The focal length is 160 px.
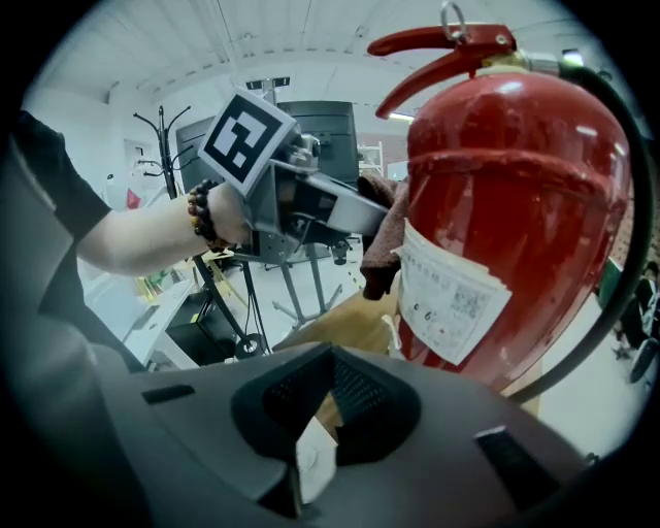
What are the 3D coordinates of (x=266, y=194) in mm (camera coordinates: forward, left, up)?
(117, 51, 55)

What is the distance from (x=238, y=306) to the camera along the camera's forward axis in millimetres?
1616

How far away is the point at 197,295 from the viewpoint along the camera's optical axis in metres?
1.061

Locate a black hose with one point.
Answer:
(629, 258)

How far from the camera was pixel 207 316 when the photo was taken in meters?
0.907

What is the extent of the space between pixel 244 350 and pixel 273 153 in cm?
143.3

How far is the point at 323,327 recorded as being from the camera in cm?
41.7

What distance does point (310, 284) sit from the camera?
187.3 cm

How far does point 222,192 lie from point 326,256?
39.05 inches

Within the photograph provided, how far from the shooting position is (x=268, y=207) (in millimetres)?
121

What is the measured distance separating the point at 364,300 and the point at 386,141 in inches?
186.90

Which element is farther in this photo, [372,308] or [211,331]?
[211,331]

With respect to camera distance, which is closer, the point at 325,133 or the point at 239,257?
the point at 239,257

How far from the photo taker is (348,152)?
938 millimetres

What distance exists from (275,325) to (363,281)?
3.484 ft

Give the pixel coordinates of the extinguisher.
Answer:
[515, 207]

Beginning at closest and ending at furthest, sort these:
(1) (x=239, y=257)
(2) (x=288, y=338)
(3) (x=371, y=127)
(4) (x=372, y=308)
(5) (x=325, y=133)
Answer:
1. (1) (x=239, y=257)
2. (2) (x=288, y=338)
3. (4) (x=372, y=308)
4. (5) (x=325, y=133)
5. (3) (x=371, y=127)

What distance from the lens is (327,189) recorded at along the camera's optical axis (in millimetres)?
124

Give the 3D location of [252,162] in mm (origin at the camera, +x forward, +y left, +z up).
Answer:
(106, 62, 80)
